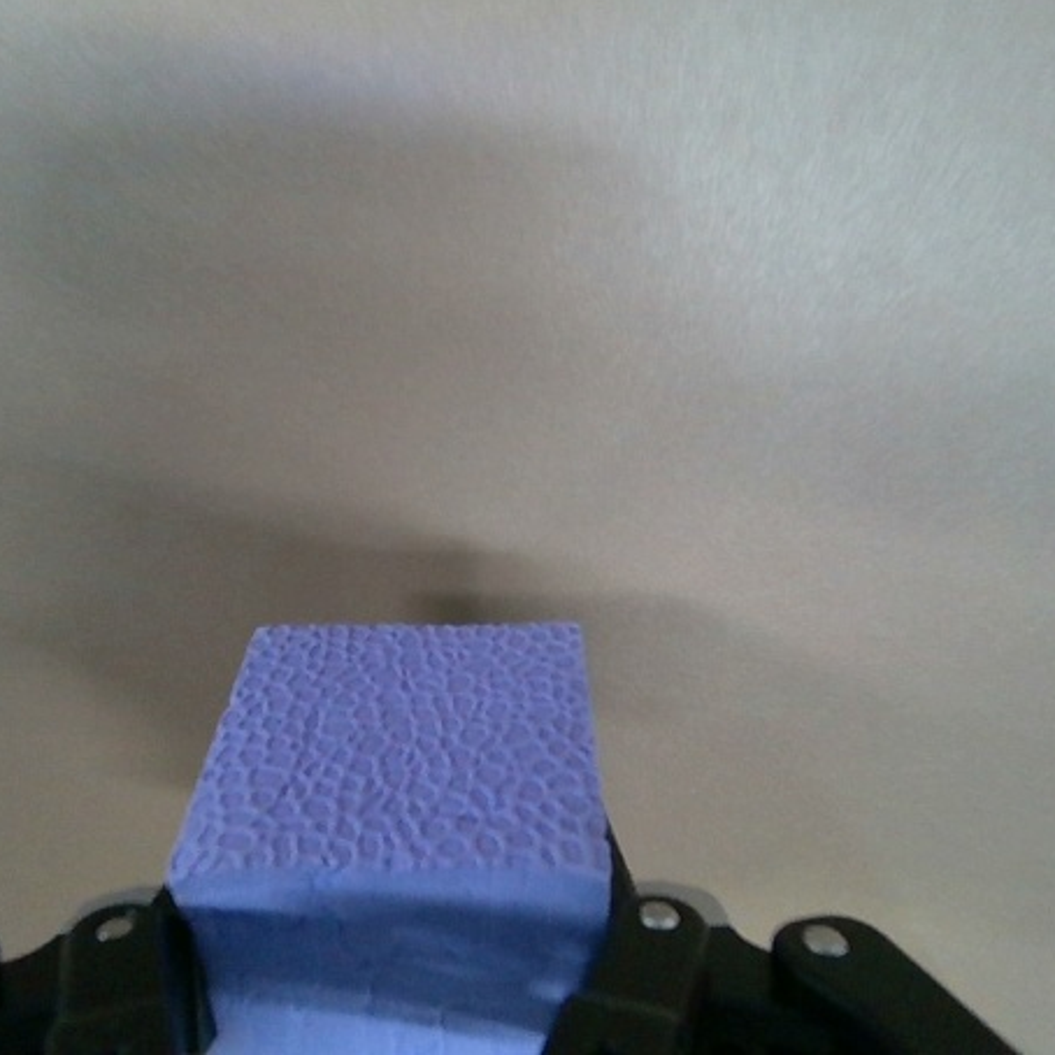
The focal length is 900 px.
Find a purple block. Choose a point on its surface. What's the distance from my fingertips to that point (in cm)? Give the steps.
Where the fingertips would meet: at (413, 828), depth ≈ 16.4 cm
Purple block: at (391, 867), depth ≈ 11.1 cm
Forward = object depth - fingertip depth = 11.1 - 16.4 = -5.3 cm
Right of the fingertips ≈ 0.1 cm
Down from the fingertips ≈ -1.4 cm
Total distance = √(forward² + right² + down²) = √((-5.3)² + 0.1² + (-1.4)²) = 5.5 cm
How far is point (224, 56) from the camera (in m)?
0.167
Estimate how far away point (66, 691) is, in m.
0.215
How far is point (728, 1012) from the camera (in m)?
0.103
